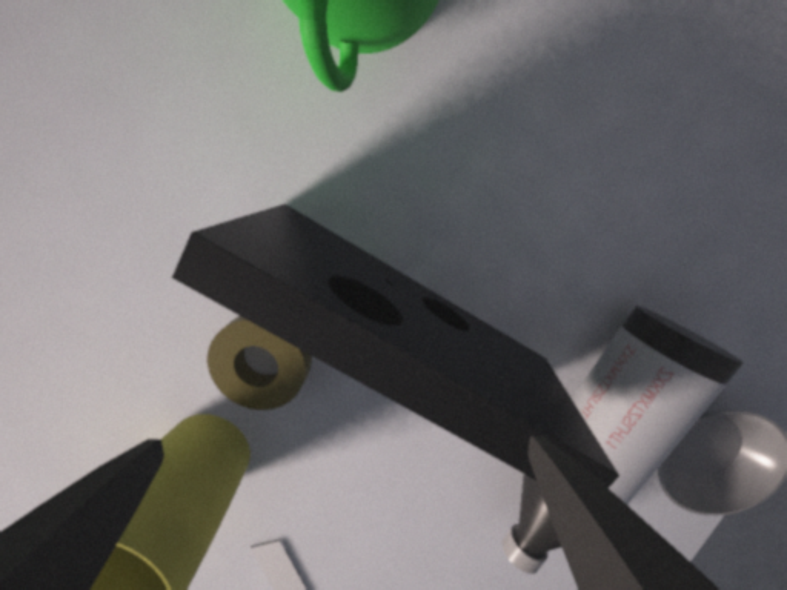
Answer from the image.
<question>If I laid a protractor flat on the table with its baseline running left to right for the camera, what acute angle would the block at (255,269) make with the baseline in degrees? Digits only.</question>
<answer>31</answer>
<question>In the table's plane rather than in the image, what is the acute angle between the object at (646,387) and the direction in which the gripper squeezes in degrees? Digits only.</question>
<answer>66</answer>
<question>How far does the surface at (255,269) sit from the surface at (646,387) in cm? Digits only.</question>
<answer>22.1</answer>
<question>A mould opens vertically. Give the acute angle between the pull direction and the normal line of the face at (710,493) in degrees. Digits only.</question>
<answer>54</answer>
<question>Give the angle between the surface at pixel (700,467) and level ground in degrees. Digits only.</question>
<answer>2</answer>
